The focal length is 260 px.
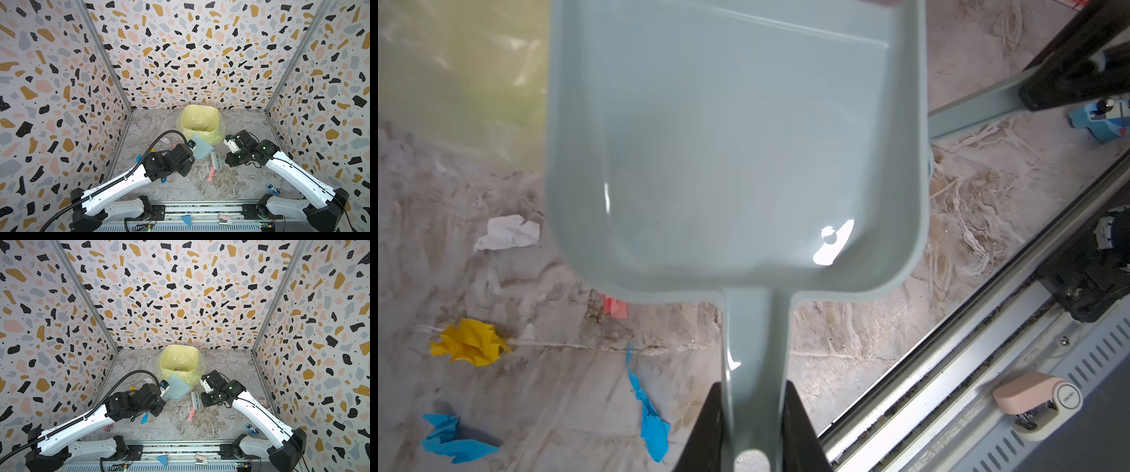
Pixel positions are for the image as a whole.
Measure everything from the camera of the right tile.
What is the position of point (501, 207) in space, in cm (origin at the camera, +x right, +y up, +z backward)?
(-30.7, 4.9, -32.8)

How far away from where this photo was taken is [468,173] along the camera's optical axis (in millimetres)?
336

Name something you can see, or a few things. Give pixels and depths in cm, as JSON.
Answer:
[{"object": "pan", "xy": [735, 142], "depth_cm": 10.1}]

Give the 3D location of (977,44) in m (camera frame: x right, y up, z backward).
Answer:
(0.302, 0.251, -0.349)

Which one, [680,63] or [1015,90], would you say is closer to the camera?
[680,63]

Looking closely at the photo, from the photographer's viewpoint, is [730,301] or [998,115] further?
[998,115]

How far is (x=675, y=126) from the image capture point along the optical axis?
97 millimetres

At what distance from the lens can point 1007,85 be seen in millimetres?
143

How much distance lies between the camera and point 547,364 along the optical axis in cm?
29.9

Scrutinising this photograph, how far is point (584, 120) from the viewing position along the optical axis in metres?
0.09

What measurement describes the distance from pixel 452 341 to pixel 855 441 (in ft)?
1.46

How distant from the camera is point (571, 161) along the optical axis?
80 mm

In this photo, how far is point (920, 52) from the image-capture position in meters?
0.10

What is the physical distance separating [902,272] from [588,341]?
12.99 inches

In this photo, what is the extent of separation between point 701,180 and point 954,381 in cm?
34.6

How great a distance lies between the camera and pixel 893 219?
3.85 inches

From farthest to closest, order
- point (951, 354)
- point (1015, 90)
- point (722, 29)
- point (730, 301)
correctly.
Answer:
point (951, 354)
point (1015, 90)
point (722, 29)
point (730, 301)

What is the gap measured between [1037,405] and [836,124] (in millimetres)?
344
